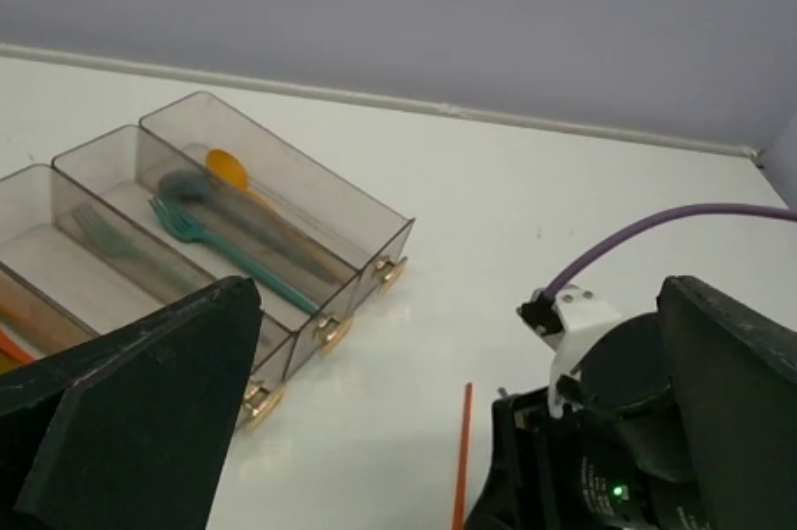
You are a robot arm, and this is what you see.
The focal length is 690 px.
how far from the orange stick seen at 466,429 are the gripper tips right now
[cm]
Around 40.0 cm to the orange stick seen at 466,429.
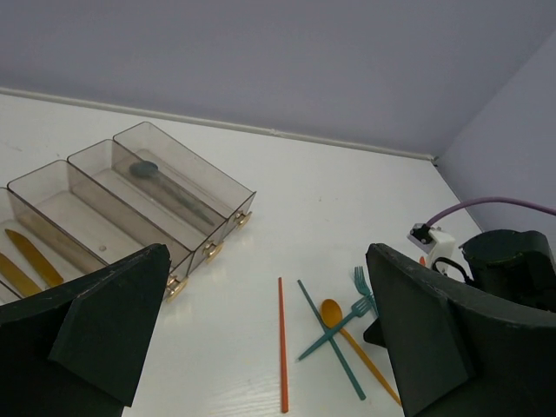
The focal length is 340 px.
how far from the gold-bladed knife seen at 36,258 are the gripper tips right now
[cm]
Around 39.7 cm to the gold-bladed knife seen at 36,258.
